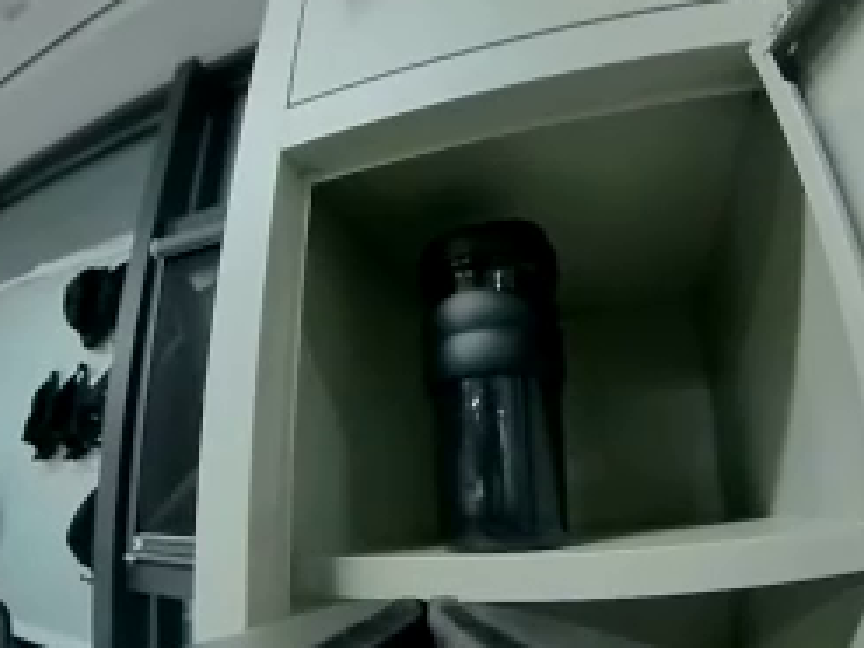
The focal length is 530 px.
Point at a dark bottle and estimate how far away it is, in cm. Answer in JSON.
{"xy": [498, 383], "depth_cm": 28.9}
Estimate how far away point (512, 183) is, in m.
0.331
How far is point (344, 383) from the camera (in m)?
0.302
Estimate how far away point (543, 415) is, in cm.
29.5
